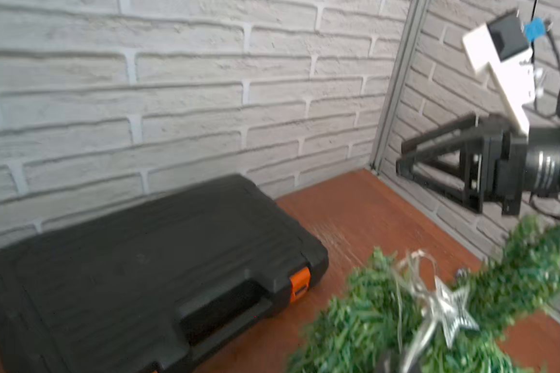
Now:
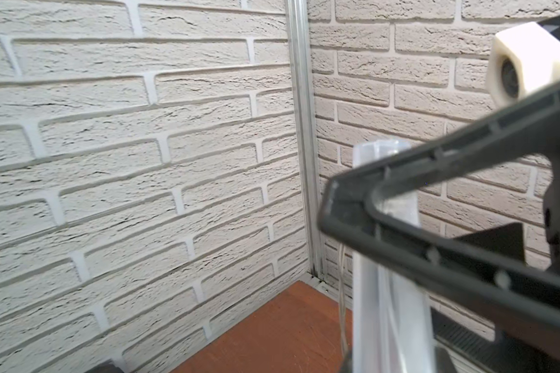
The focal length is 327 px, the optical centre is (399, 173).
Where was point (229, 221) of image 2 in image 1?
[336, 98]
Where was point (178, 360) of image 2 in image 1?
[274, 194]
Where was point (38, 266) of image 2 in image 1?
[225, 80]
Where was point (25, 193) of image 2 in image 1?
[236, 18]
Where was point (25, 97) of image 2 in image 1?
out of view
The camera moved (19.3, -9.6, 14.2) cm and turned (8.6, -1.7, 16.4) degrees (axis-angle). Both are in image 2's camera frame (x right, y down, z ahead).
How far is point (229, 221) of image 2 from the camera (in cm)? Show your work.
Match in image 1: (336, 98)
Lens distortion: small
Corrected for the turn = (336, 98) rotated by (-8.6, 1.7, -16.4) degrees = (336, 167)
Parallax in x = 336 − 229 = 107 px
Pixels from centre = 336 − 399 = -63 px
Depth = (focal length × move right − pixels from centre × move ahead) / parallax = (327 × 19.3 − (-63) × 14.2) / 107 = (6311.1 − (-894.6)) / 107 = 7205.7 / 107 = 67.3 cm
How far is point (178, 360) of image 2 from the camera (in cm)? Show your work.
Match in image 1: (274, 194)
Lens distortion: small, but non-square pixels can throw off triangulation
Estimated depth ≈ 63.4 cm
